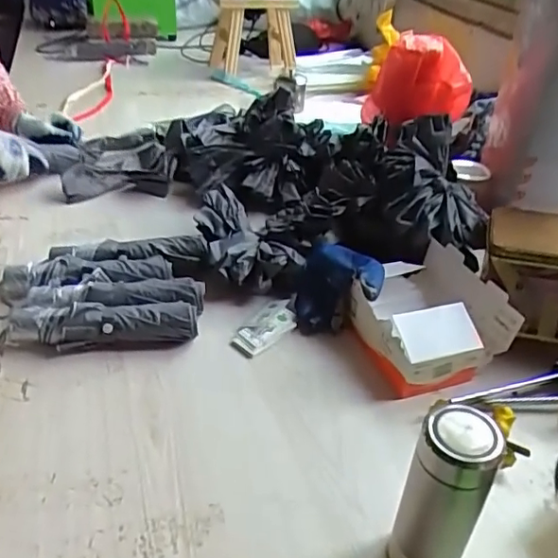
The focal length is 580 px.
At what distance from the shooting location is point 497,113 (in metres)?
1.077

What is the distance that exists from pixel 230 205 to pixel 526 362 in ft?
1.748

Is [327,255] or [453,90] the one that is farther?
[453,90]

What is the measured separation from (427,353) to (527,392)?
0.461ft

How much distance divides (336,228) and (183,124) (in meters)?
0.642

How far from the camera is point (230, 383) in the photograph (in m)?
0.762

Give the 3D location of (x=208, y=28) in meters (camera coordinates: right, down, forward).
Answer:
(-0.263, -0.932, 2.142)

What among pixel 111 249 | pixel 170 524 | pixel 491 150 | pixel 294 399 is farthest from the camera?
pixel 491 150

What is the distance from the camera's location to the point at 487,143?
43.43 inches

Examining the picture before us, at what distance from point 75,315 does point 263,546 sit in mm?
390

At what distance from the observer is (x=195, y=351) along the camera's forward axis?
2.609 ft

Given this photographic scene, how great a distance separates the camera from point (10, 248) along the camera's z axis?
3.365 ft

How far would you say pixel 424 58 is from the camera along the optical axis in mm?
977

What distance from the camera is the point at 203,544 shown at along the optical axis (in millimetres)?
562

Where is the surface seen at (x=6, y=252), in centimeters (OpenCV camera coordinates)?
(-48.1, -4.6, 101.4)

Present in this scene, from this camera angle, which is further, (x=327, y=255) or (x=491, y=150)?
(x=491, y=150)

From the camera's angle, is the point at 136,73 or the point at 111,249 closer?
the point at 111,249

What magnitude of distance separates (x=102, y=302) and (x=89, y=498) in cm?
30.0

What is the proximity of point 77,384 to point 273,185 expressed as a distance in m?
0.552

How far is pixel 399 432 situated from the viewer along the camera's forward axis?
67.3cm

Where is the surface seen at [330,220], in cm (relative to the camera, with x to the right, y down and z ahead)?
(8.3, -9.3, 92.3)

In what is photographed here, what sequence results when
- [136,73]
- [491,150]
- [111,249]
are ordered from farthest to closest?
[136,73]
[491,150]
[111,249]

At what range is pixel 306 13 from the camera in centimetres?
269.3
